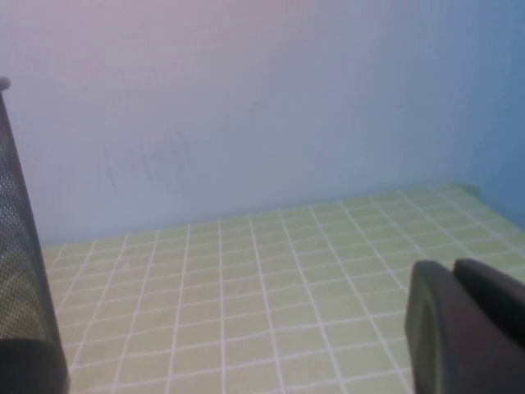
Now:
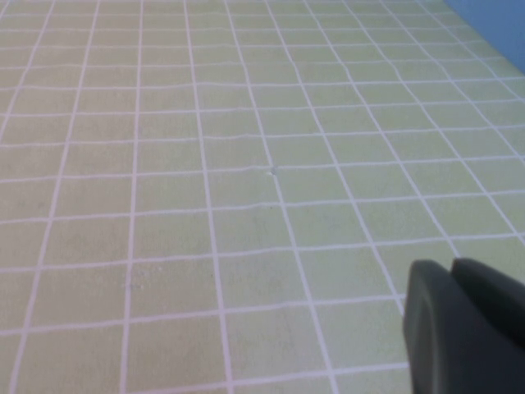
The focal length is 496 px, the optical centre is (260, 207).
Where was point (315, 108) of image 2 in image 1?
[387, 342]
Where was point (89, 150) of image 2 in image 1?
out of view
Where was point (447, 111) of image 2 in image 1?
hidden
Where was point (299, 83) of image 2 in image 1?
[367, 316]
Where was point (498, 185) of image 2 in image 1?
out of view
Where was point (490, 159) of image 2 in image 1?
out of view
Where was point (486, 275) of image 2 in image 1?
on the gripper
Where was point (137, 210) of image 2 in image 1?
out of view
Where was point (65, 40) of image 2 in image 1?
[159, 298]
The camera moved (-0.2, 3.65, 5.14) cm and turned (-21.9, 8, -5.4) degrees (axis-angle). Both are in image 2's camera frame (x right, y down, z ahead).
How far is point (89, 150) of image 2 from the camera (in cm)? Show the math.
Match in image 1: out of view, so can't triangulate
Depth: about 36.7 cm
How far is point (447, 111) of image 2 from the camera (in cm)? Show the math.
Match in image 1: hidden, so can't triangulate
Depth: about 47.0 cm
